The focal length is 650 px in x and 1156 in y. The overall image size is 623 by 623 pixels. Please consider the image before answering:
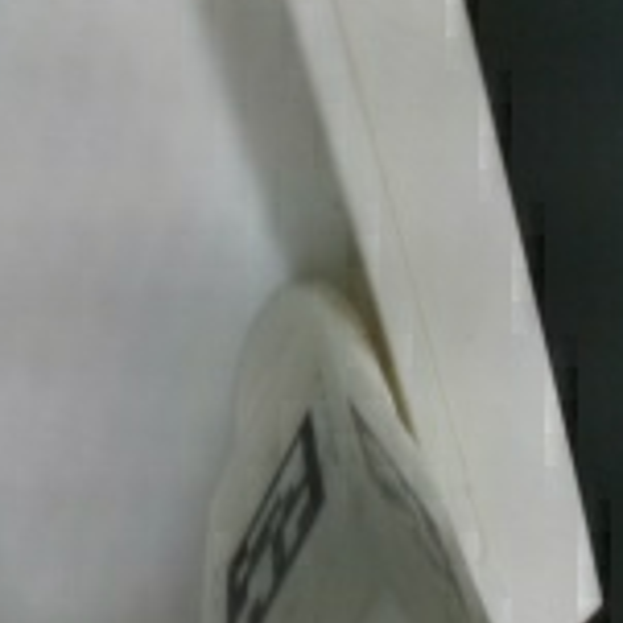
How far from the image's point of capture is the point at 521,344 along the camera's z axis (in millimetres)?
128

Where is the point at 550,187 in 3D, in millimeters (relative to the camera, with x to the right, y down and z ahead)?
(57, -16, 155)

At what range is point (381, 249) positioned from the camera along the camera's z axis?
0.123 m

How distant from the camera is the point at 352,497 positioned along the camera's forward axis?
0.264 feet

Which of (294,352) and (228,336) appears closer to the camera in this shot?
(294,352)

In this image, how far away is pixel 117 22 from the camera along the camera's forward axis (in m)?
0.139

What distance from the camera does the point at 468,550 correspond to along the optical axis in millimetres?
134

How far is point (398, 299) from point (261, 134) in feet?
0.131

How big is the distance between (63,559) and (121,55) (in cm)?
6.8

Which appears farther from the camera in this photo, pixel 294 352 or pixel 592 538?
pixel 592 538

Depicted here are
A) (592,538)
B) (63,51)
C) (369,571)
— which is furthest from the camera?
(592,538)

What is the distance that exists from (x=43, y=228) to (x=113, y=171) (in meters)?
0.017

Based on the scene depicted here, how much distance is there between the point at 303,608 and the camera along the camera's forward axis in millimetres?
78

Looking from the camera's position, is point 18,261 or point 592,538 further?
point 592,538

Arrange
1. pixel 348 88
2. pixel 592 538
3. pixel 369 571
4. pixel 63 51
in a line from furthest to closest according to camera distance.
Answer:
pixel 592 538 → pixel 63 51 → pixel 348 88 → pixel 369 571

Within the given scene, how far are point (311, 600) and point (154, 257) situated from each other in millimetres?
82

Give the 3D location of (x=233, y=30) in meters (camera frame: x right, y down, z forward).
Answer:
(-0.017, -0.034, 0.141)

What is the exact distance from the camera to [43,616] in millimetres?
156

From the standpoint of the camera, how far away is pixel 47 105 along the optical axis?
14.0 cm

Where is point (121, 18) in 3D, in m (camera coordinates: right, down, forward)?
(-0.040, -0.034, 0.139)

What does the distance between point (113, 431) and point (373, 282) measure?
6.7cm

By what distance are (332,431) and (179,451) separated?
0.068 meters

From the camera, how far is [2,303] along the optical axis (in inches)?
5.69
